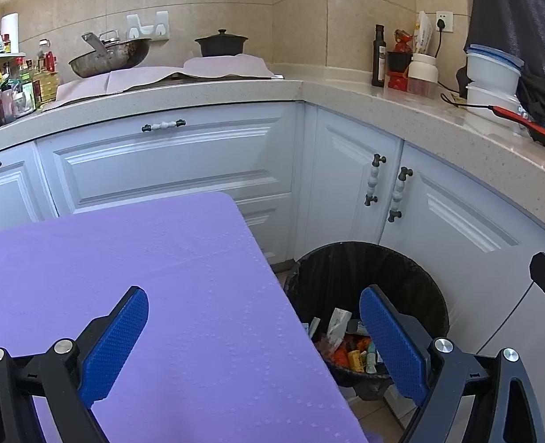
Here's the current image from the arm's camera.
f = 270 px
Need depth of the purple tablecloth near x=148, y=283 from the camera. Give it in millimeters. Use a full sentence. The depth at the purple tablecloth near x=148, y=283 is 292 millimetres.
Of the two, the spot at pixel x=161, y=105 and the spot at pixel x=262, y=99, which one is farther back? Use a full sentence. Of the spot at pixel x=161, y=105 and the spot at pixel x=262, y=99, the one farther from the camera is the spot at pixel x=262, y=99.
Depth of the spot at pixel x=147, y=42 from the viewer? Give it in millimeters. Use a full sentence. Seen from the camera, the spot at pixel x=147, y=42 lies at a depth of 716 millimetres.
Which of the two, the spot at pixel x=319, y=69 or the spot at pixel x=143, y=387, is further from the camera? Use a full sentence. Of the spot at pixel x=319, y=69 and the spot at pixel x=143, y=387, the one sitting further away is the spot at pixel x=319, y=69.
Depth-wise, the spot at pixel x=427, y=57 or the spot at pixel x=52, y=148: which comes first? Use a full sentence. From the camera's viewpoint, the closer of the spot at pixel x=427, y=57 and the spot at pixel x=52, y=148 is the spot at pixel x=52, y=148.
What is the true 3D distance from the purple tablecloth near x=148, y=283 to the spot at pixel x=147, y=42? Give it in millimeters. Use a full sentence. Between the purple tablecloth near x=148, y=283 and the spot at pixel x=147, y=42, the distance is 854 millimetres.
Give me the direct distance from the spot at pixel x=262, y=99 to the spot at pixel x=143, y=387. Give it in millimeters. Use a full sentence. The 3D distance between the spot at pixel x=262, y=99 and the spot at pixel x=143, y=387 comes to 711 millimetres.
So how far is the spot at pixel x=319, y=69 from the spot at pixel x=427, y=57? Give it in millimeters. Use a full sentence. The straight-line distance between the spot at pixel x=319, y=69 and the spot at pixel x=427, y=57 is 381 millimetres.
